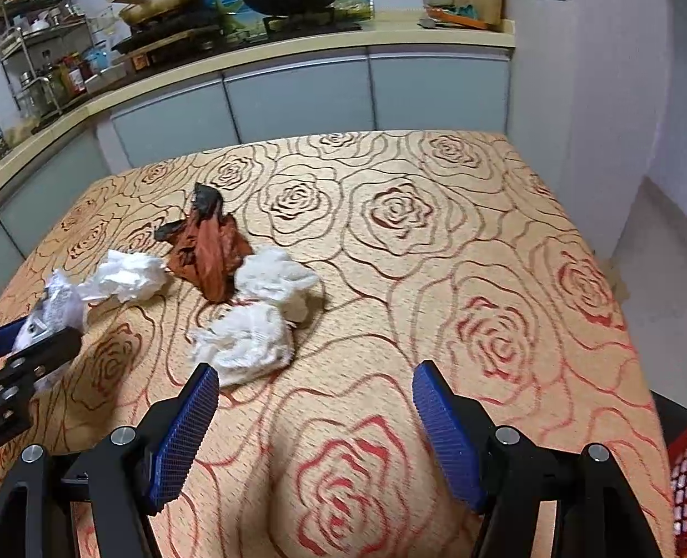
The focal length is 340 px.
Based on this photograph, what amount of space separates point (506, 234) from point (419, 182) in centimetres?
10.3

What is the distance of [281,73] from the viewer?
0.709 metres

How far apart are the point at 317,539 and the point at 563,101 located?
799mm

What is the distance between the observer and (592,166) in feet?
1.982

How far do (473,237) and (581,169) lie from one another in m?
0.613

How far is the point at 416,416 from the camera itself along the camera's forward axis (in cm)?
16.3

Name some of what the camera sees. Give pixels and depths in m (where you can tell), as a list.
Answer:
- pack [58,307]: 0.142 m
- table [486,230]: 0.258 m
- white net wads [244,343]

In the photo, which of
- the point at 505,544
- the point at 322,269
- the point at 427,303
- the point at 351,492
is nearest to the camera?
the point at 505,544

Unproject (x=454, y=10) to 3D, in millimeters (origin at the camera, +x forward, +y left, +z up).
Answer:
(872, -410, 929)

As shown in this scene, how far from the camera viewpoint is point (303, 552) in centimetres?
11.7

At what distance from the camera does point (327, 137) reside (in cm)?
40.7

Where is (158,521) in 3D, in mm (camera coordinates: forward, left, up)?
(124, 93, -127)

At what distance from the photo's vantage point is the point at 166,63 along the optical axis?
78.3 cm

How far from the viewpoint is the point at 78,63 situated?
0.794m

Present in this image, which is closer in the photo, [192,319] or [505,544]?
[505,544]

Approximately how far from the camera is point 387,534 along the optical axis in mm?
121

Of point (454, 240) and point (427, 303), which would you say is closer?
point (427, 303)

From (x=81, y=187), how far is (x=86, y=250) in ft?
2.038
